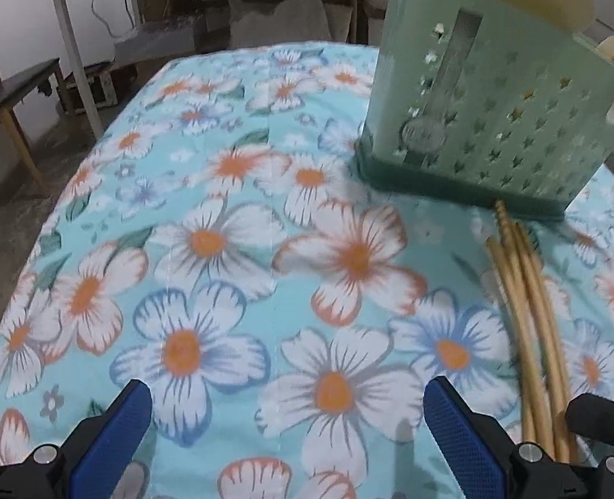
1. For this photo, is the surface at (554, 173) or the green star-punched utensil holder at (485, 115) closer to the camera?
green star-punched utensil holder at (485, 115)
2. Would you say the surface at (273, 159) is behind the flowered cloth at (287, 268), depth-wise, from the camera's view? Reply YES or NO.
YES.
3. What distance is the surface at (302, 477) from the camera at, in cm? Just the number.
10.9
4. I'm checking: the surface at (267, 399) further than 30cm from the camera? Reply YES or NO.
NO.
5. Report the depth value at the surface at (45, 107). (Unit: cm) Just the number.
129.5
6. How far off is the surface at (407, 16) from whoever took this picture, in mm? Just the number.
138
